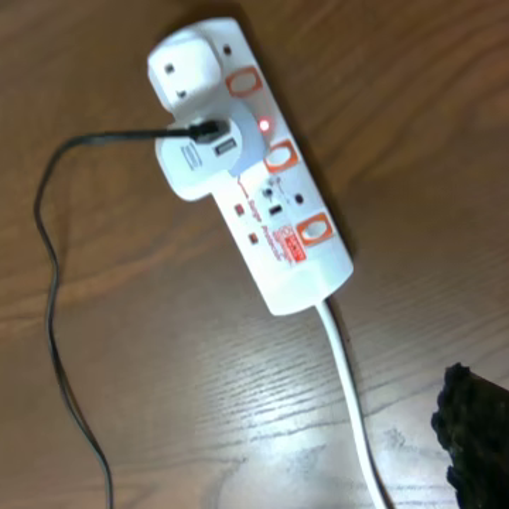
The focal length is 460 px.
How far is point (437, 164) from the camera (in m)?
0.296
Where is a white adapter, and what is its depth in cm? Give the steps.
Position in the image: (246, 168)
Edges: (171, 36), (303, 308)
Size in the image = sqrt((303 - 171)**2 + (308 - 36)**2) = 302 px
Real size ~ 20.2 cm
Distance = focal length * real size / size in the image = 460 * 20.2 / 302 = 30.8 cm
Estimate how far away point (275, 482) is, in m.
0.381
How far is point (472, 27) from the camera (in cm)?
27.5
